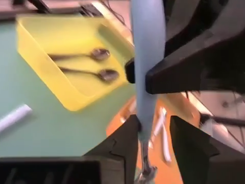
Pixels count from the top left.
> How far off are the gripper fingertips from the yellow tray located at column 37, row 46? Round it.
Around 27 cm, I'd say.
